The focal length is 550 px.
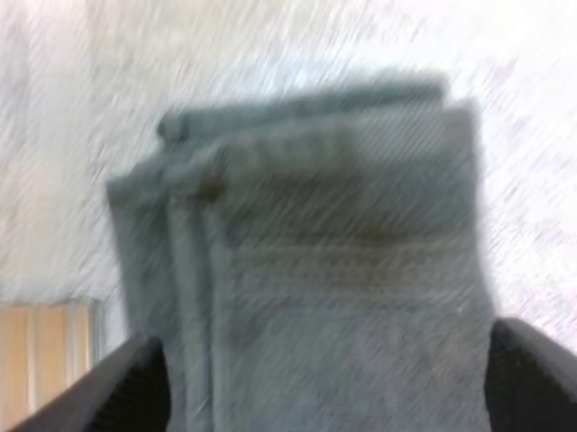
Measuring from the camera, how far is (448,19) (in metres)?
0.249

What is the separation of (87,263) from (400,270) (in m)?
0.155

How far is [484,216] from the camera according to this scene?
0.253m

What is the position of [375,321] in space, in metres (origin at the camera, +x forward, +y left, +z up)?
(0.222, -0.030, -0.039)

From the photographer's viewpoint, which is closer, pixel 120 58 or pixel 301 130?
pixel 301 130

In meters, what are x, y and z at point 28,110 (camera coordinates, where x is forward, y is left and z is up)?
(0.272, 0.133, 0.057)

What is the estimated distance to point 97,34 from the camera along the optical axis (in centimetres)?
26.7

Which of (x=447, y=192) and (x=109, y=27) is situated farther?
(x=109, y=27)

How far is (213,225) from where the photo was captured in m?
0.233

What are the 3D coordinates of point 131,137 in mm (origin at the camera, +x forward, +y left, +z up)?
(268, 82, 43)

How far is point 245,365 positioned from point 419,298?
0.076 metres

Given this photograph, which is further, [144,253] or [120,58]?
[120,58]

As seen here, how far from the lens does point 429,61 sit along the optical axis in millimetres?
252

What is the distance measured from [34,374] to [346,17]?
0.221 meters

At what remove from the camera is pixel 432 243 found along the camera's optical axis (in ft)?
0.708

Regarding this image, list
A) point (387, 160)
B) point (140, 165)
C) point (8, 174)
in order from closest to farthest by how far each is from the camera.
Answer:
point (387, 160)
point (140, 165)
point (8, 174)

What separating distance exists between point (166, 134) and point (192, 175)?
0.126ft

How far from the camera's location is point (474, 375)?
21.7cm

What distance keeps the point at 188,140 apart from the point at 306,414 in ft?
0.426

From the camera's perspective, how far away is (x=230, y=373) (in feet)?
0.742

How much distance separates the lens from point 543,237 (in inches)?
9.89

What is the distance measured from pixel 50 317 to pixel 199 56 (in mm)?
142

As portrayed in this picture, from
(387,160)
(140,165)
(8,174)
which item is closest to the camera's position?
(387,160)
